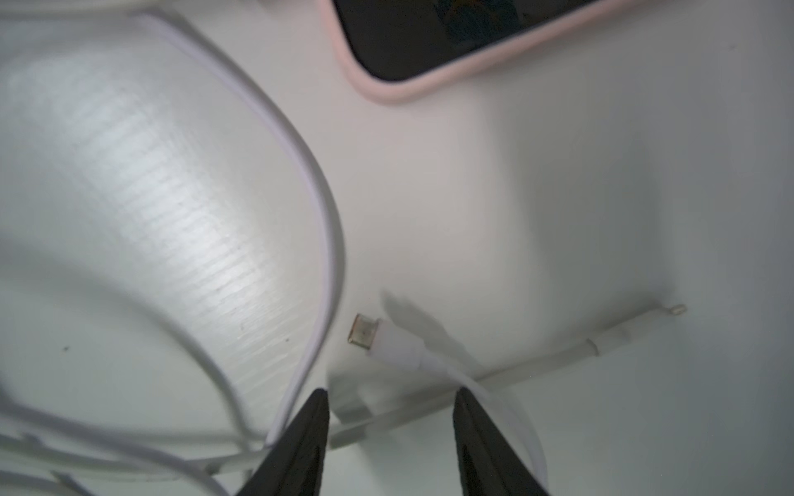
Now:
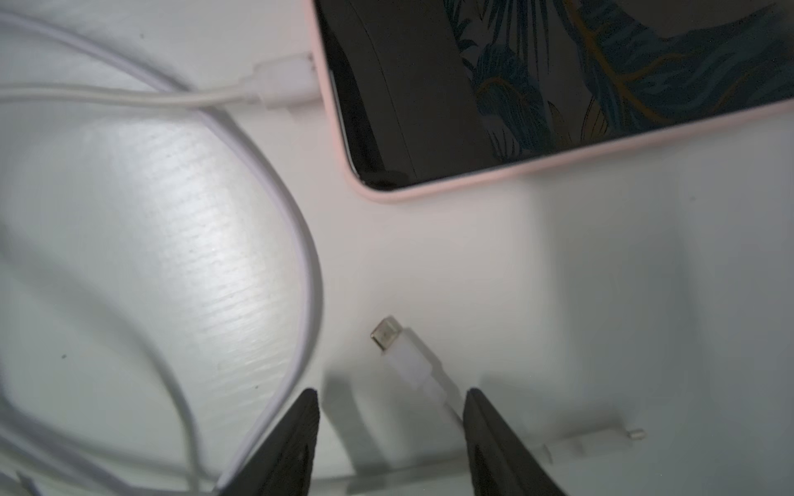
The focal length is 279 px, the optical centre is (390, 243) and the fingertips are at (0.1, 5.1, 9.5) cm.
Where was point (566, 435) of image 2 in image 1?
[608, 324]
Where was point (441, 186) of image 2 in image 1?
[447, 72]
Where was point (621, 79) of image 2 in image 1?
out of view
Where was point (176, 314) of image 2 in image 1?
[181, 279]
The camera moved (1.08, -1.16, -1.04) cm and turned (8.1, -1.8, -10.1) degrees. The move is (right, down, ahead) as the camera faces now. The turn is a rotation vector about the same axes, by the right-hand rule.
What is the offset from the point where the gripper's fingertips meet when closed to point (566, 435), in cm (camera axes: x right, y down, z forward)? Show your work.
Match in image 1: (608, 324)
Lens distortion: small
Without the rotation = (608, 324) rotated by (-8.1, 1.8, 10.1) degrees = (614, 414)
Shift in x = 614 - 566 = 48 px
Pixels from centre = 614 - 390 = 224 px
Depth = (focal length * move right - pixels from centre * move ahead) / shift = (279 * 1.08 - 224 * (-1.04)) / 48 = (301.32 - (-232.96)) / 48 = 534.28 / 48 = 11.1 cm
Right of the camera: about 7.0 cm
Down from the camera: about 7.1 cm
From the fingertips = (right, down, depth) - fingertips = (7.0, 7.1, 11.1) - (0.1, 5.1, 9.5) = (6.9, 2.0, 1.6) cm
Between the fingers? no
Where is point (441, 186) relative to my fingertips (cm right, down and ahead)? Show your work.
Match in image 1: (447, 72)
Lens distortion: small, but non-square pixels can throw off triangulation
Depth by eye: about 8.5 cm
Right of the camera = (x - centre x) * depth / focal length = (441 - 390) * 8.5 / 279 = 1.6 cm
Down from the camera = (y - centre y) * depth / focal length = (186 - 243) * 8.5 / 279 = -1.7 cm
From the fingertips = (right, down, depth) - fingertips = (1.6, -1.7, 8.5) - (0.1, 5.1, 9.5) = (1.5, -6.8, -1.0) cm
Between the fingers? no
